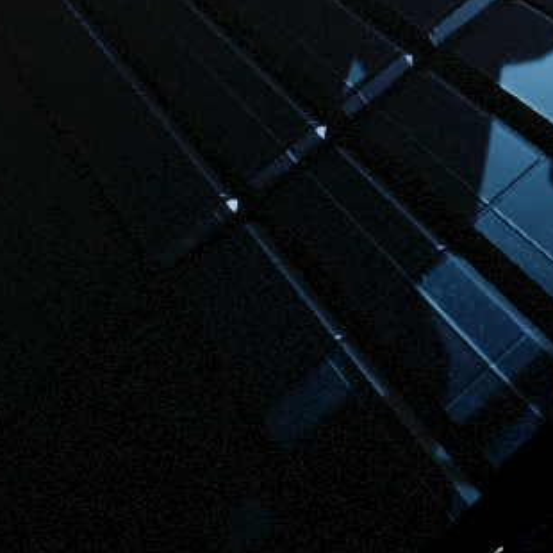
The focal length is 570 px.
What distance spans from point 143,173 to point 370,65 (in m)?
2.11

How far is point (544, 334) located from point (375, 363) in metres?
1.10

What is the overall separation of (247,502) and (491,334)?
1.89 meters

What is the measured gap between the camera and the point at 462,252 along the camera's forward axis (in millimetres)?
3943

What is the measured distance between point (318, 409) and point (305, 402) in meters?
0.09

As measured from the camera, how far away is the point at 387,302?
12.5 feet

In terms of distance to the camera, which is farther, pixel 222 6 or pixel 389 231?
pixel 222 6

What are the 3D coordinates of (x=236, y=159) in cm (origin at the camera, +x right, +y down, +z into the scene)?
(-31, -97, 459)

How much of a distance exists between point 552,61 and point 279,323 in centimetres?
278

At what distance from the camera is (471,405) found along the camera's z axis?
3436 millimetres

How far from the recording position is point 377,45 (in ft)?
14.7

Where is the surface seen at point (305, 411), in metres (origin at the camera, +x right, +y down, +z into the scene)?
(0.20, 0.83, 3.77)

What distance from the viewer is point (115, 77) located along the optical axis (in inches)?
212

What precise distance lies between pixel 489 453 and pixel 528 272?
3.66 ft

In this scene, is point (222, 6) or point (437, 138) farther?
point (222, 6)

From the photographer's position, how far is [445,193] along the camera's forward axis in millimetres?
3896

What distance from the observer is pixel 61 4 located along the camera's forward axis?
6048 millimetres

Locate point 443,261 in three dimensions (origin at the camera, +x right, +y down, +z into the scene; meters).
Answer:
(1.12, -0.11, 3.76)

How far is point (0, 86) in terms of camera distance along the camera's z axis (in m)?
6.22

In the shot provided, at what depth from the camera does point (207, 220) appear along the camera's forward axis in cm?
451
